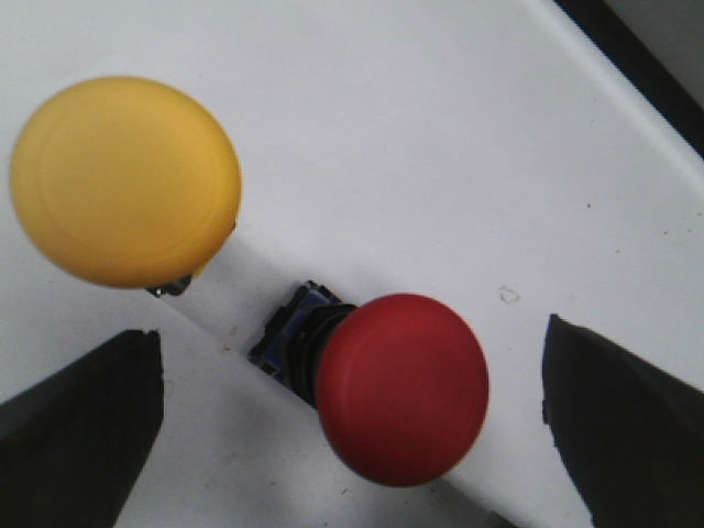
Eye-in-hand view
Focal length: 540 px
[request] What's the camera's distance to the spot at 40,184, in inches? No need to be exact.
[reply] about 4 inches
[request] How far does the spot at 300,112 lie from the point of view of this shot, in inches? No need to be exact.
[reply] about 7 inches
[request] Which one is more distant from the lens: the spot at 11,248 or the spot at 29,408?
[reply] the spot at 11,248
